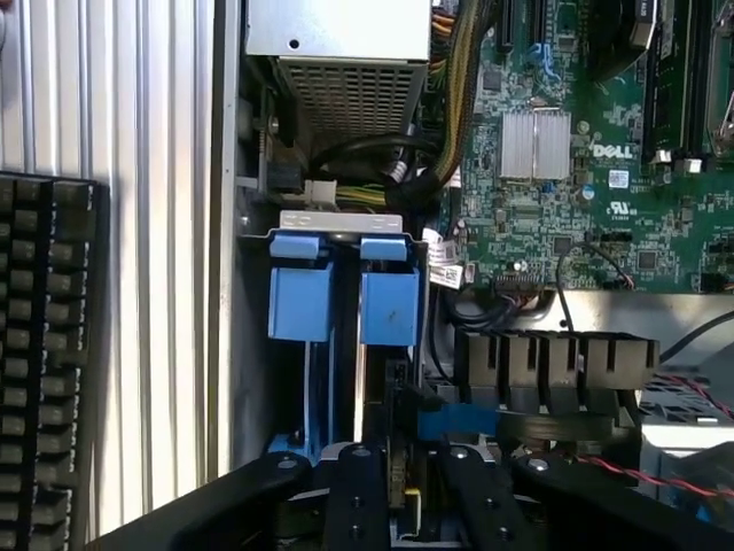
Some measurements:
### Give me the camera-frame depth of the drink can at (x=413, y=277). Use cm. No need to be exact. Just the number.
No drink can in this image

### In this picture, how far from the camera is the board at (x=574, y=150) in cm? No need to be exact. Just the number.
30

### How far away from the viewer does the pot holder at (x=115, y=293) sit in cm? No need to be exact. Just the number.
Not in frame

